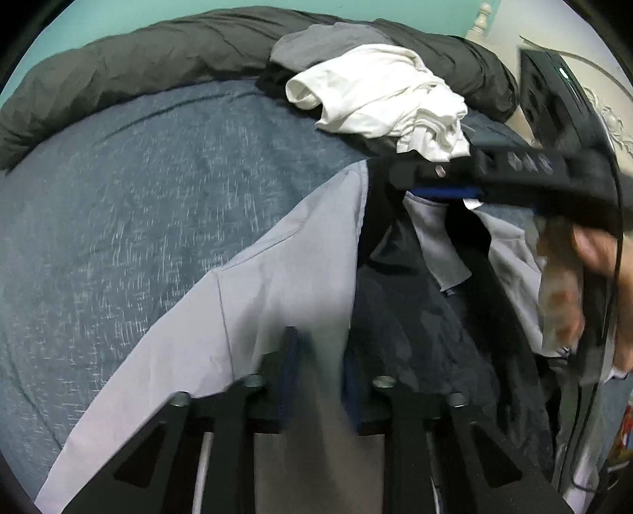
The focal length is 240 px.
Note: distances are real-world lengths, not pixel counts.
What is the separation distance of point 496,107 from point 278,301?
98.2 cm

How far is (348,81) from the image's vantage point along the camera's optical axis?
278 mm

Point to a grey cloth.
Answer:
(317, 43)

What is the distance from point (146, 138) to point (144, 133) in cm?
2.3

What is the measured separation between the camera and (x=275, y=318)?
0.477 ft

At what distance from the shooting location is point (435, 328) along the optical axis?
0.186 metres

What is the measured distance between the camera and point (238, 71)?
0.374m

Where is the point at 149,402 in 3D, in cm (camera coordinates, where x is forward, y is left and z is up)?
(11.7, 11.4, -9.1)

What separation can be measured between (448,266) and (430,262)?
0.022 metres

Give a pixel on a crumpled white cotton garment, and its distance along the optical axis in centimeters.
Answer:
(379, 99), 27.2 centimeters

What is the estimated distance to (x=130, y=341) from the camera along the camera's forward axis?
0.138m

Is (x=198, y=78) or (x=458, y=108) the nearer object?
(x=458, y=108)

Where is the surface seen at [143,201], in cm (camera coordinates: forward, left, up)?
(20.4, 18.5, 7.2)

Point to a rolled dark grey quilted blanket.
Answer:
(139, 55)

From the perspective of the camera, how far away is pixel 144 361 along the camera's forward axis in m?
0.131

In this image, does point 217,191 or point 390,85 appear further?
point 390,85

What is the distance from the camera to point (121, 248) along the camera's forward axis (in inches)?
6.79

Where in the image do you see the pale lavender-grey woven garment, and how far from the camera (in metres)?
(237, 308), 0.154 metres

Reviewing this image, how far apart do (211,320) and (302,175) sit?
0.194m

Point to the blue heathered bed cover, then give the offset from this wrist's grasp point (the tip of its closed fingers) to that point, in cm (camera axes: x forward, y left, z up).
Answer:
(139, 198), offset (7.4, 19.4, 11.2)

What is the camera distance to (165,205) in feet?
0.681

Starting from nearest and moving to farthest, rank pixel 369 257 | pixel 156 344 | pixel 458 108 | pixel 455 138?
pixel 156 344
pixel 369 257
pixel 458 108
pixel 455 138
